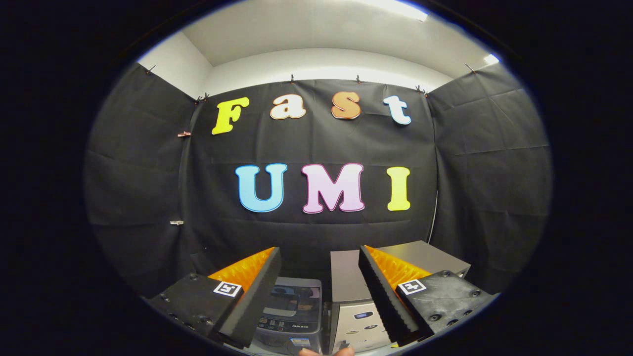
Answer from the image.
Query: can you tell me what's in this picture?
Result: a fisheye view of an open gripper in front of some box-shaped appliances, with colourful letters spelling "fast umi" on a black cloth backdrop.
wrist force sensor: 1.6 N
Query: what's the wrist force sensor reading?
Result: 1.6 N
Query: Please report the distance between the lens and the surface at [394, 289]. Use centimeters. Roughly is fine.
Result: About 7 cm.
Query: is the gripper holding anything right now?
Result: no, its jaws are open with nothing gripped between them.
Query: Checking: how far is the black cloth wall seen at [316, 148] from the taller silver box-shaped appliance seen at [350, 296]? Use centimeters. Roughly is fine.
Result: About 86 cm.
